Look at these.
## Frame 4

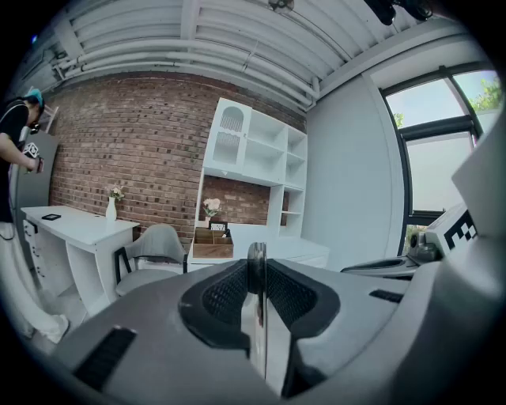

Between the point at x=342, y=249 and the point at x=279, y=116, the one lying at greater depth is the point at x=279, y=116.
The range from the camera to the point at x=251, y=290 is 0.094m.
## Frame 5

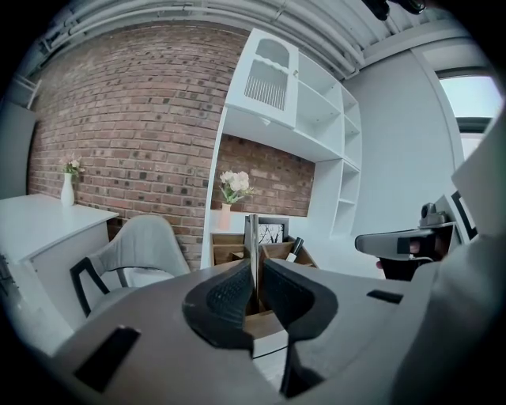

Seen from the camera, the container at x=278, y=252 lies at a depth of 0.236m.
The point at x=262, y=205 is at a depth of 0.806m.
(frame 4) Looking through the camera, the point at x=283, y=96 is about 1.320m away.
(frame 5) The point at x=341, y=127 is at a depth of 0.600m.
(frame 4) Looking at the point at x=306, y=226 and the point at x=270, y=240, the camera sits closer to the point at x=270, y=240.
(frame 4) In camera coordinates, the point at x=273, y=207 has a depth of 1.193m.
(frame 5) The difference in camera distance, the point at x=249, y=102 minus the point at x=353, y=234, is -0.382m.
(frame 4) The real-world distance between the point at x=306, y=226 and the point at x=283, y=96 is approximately 1.791m.
